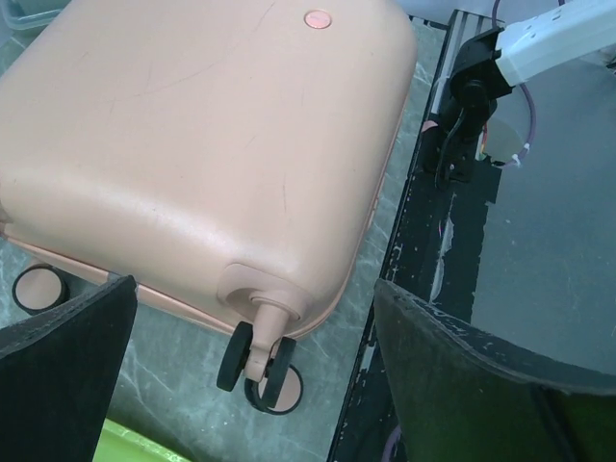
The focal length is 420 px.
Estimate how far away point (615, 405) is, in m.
0.045
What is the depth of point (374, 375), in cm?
49.1
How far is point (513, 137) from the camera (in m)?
0.649
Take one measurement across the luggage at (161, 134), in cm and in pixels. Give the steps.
Actual span ≈ 35.7 cm
Edges: (7, 70), (369, 222)
Span in pixels = sqrt((369 - 7)^2 + (222 - 70)^2) = 393 px
